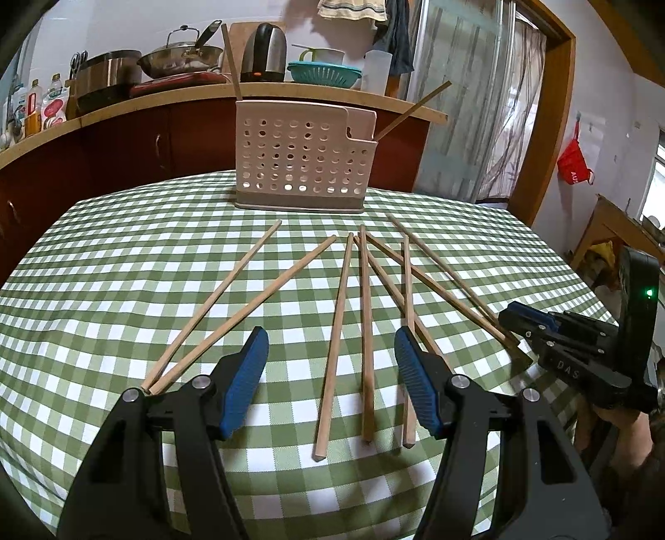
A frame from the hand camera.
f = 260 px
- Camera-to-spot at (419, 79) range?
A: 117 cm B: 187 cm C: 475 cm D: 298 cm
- A
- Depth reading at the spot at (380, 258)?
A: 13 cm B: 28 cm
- B
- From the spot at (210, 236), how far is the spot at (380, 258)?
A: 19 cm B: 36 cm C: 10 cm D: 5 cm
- A
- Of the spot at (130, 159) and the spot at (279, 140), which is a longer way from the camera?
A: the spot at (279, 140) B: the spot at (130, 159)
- B
